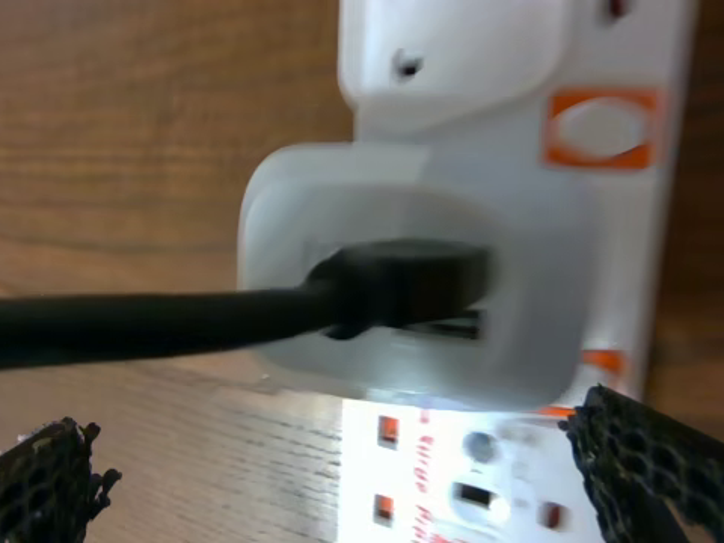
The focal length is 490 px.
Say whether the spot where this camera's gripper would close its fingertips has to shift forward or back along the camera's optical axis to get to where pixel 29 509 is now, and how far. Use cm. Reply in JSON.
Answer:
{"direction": "back", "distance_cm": 2.0}

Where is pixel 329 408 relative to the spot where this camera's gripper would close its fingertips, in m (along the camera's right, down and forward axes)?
(-0.002, 0.011, 0.069)

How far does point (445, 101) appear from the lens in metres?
0.11

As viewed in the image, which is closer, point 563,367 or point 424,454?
point 563,367

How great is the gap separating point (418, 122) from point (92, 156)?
0.470 ft

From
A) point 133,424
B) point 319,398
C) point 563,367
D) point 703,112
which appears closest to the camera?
point 563,367

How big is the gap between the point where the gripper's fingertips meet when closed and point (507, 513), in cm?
5.4

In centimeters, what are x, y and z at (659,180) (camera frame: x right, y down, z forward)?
(6.0, -1.9, 10.5)

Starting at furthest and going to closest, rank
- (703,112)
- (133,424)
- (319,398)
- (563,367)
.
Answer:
(133,424), (319,398), (703,112), (563,367)

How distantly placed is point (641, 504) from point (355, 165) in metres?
0.07

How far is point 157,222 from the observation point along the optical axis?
0.18m

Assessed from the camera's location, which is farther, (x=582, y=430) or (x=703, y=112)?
(x=703, y=112)

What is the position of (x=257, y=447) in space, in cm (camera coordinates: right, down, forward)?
(-3.9, 6.4, 17.6)

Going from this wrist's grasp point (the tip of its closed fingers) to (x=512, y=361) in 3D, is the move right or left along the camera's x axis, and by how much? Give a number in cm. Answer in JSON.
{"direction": "right", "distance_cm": 3.4}

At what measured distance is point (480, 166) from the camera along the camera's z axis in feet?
0.28

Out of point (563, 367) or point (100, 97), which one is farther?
point (100, 97)

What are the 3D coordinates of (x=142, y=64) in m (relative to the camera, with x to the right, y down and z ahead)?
(-0.081, -0.077, 0.173)

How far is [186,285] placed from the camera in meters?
0.18

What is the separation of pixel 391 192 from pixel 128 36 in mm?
147

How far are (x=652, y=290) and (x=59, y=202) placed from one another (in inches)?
8.45

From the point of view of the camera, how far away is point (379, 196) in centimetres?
8.6

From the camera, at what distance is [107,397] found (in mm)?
202

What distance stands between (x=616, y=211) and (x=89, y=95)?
18.7 centimetres

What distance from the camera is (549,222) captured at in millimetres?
79

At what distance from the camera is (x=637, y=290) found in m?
0.11

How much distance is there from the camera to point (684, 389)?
12.6 centimetres

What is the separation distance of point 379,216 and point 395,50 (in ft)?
0.15
